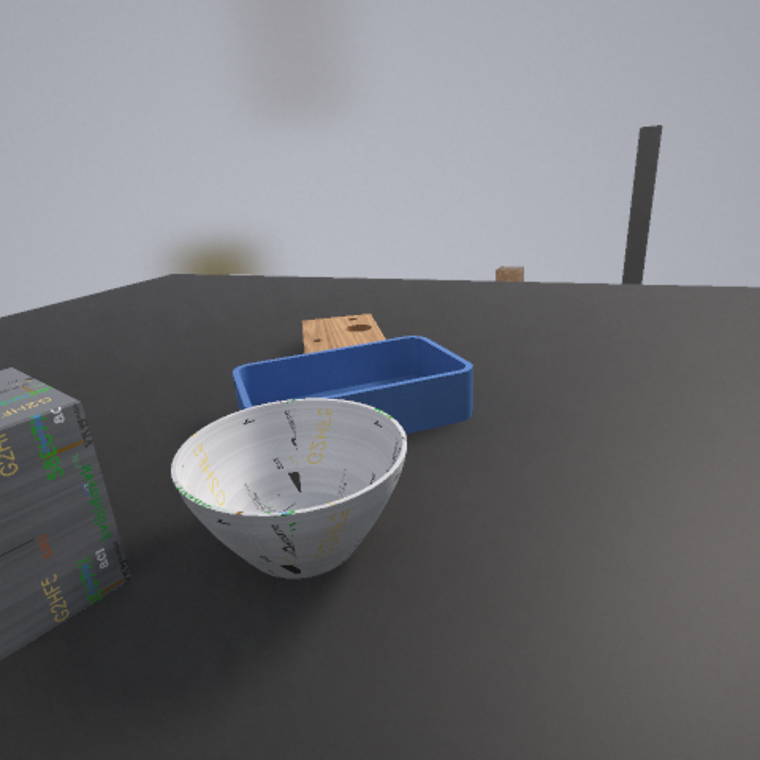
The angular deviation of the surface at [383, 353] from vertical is 0°.
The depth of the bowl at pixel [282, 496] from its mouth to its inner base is 44 millimetres.
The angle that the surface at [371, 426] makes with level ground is 72°.
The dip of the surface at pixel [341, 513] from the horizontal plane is 75°.
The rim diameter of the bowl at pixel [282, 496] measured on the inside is 98 millimetres.
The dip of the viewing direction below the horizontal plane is 22°.
